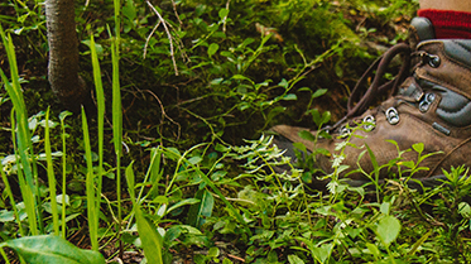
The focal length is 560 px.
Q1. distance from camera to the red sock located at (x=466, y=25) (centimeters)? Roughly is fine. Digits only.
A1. 58

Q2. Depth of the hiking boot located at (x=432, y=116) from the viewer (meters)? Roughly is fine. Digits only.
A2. 0.60

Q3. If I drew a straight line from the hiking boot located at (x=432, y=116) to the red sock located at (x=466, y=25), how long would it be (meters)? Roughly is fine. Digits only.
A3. 0.10

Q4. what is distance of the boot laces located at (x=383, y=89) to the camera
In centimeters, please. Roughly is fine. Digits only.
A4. 65

